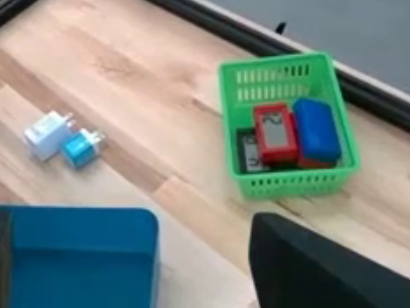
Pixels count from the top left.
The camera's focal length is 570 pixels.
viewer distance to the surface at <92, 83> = 711 mm
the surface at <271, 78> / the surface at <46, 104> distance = 271 mm
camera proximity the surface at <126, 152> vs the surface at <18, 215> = the surface at <18, 215>
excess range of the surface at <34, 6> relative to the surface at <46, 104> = 123 mm
